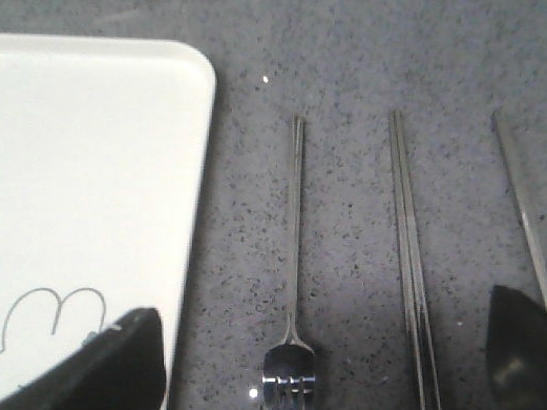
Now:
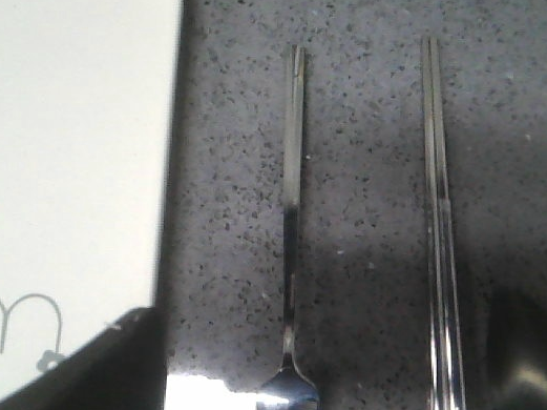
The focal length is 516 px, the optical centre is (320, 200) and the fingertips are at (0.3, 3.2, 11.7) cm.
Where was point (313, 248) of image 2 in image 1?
[309, 254]
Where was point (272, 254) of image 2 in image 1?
[277, 259]
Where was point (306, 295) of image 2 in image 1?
[304, 290]
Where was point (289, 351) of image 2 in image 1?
[291, 326]
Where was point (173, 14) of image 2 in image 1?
[209, 94]
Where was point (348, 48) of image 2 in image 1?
[335, 118]
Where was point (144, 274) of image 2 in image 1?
[177, 269]
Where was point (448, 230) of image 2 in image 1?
[415, 239]
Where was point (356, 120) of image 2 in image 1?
[342, 164]
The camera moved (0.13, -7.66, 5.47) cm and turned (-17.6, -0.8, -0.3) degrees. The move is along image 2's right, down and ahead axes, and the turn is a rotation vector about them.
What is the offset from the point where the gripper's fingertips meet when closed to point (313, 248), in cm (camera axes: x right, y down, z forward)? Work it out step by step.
Match in image 1: (309, 254)
Lens distortion: small
Corrected for the turn = (309, 254) rotated by (17.6, 0.8, 0.3) degrees = (316, 94)
Parallax in y = 94 − 248 = -154 px
Pixels from centre = 94 − 200 = -106 px
Depth = (focal length × move down − pixels from centre × move ahead) / parallax = (516 × (-7.66) − (-106) × 5.47) / (-154) = (-3952.56 − (-579.82)) / (-154) = -3372.74 / (-154) = 21.9 cm
Right of the camera = (x − centre x) × depth / focal length = (313 − 320) × 21.9 / 516 = -0.3 cm
Down from the camera = (y − centre y) × depth / focal length = (248 − 200) × 21.9 / 516 = 2.0 cm
Offset = (right, down, depth) − fingertips = (-0.3, 2.0, 21.9) − (0.3, 3.2, 11.7) = (-0.6, -1.2, 10.2) cm
Would the fingertips close on that exact spot? no
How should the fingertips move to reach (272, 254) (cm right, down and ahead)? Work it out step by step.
Match in image 1: (277, 259)
Lens distortion: small
Corrected for the turn = (277, 259) rotated by (17.6, 0.8, 0.3) degrees = (284, 99)
Parallax in y = 99 − 254 = -155 px
Pixels from centre = 99 − 200 = -101 px
Depth = (focal length × move down − pixels from centre × move ahead) / parallax = (516 × (-7.66) − (-101) × 5.47) / (-155) = (-3952.56 − (-552.47)) / (-155) = -3400.09 / (-155) = 21.9 cm
Right of the camera = (x − centre x) × depth / focal length = (272 − 320) × 21.9 / 516 = -2.0 cm
Down from the camera = (y − centre y) × depth / focal length = (254 − 200) × 21.9 / 516 = 2.3 cm
Offset = (right, down, depth) − fingertips = (-2.0, 2.3, 21.9) − (0.3, 3.2, 11.7) = (-2.3, -0.9, 10.2) cm
Would the fingertips close on that exact spot? no
